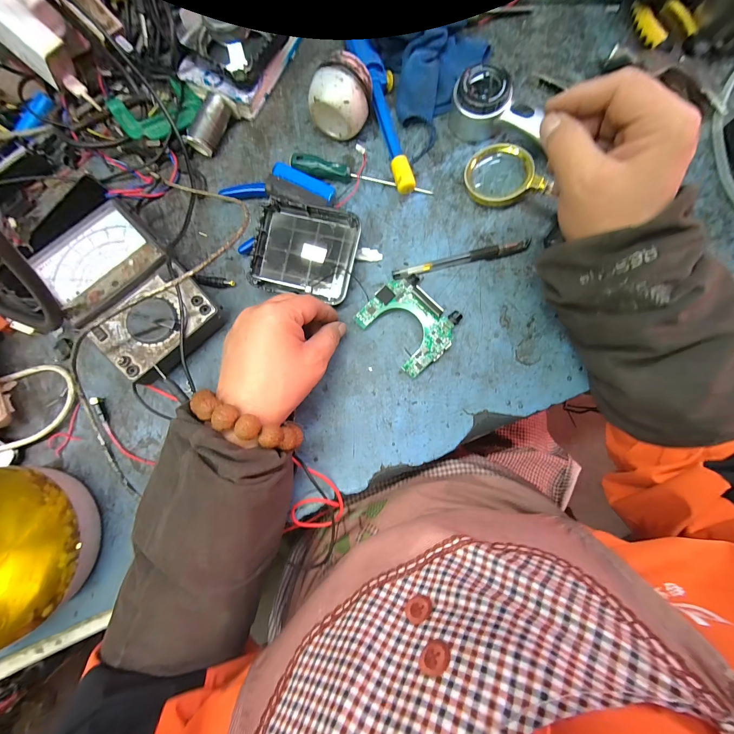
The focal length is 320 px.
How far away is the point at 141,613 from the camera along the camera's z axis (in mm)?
239

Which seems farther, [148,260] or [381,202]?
[381,202]

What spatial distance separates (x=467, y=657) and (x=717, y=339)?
0.892 feet

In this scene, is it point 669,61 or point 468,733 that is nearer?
point 468,733

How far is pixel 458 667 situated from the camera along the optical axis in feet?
0.491

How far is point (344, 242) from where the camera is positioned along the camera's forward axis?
340mm

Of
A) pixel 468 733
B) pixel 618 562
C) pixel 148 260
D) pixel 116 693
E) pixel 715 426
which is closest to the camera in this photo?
pixel 468 733

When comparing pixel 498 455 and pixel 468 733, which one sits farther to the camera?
pixel 498 455

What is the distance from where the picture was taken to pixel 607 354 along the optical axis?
0.270m

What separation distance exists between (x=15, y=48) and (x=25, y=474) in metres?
0.432

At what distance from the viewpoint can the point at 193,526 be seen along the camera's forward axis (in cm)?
22.4

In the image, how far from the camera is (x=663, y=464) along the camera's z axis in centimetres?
27.8

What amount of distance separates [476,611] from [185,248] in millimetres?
434

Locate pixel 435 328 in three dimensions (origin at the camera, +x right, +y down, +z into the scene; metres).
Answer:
(0.069, -0.039, 0.320)

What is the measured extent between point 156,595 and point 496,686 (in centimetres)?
23.8

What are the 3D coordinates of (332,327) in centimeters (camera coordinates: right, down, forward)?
(-3.4, -3.8, 30.3)

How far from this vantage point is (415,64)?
0.349m

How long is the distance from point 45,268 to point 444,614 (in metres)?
0.458

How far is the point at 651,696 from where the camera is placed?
12.9 cm

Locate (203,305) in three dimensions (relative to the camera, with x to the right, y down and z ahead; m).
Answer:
(-0.165, -0.062, 0.317)

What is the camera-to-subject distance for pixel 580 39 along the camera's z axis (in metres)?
0.372

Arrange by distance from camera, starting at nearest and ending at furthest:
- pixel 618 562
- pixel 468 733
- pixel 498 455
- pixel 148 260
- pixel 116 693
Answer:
1. pixel 468 733
2. pixel 618 562
3. pixel 116 693
4. pixel 148 260
5. pixel 498 455

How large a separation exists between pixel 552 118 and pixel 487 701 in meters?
0.349
